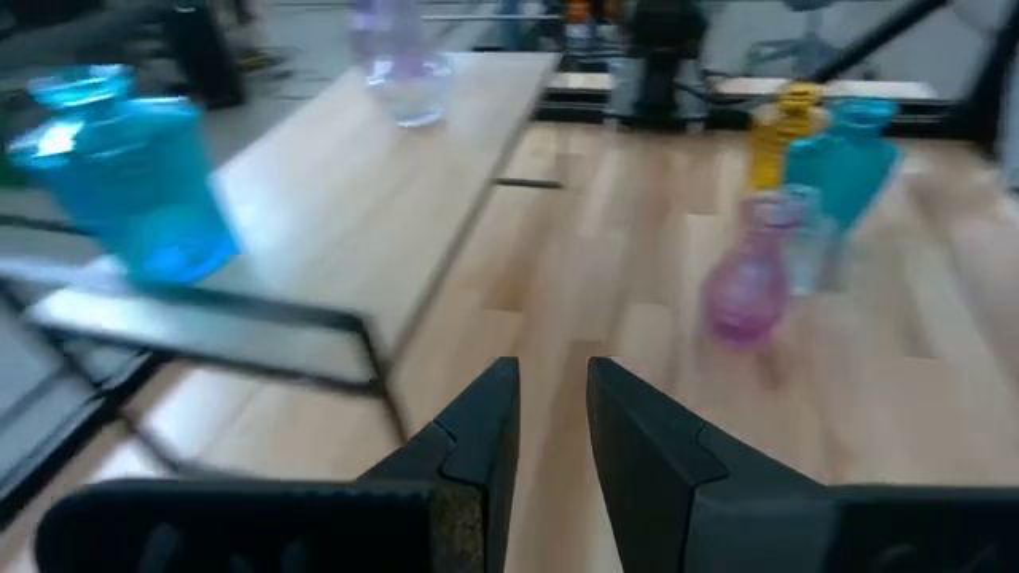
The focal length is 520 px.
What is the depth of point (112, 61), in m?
3.067
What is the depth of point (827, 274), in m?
0.451
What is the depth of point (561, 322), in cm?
43.2
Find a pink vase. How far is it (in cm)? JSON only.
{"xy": [749, 280], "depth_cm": 36.5}
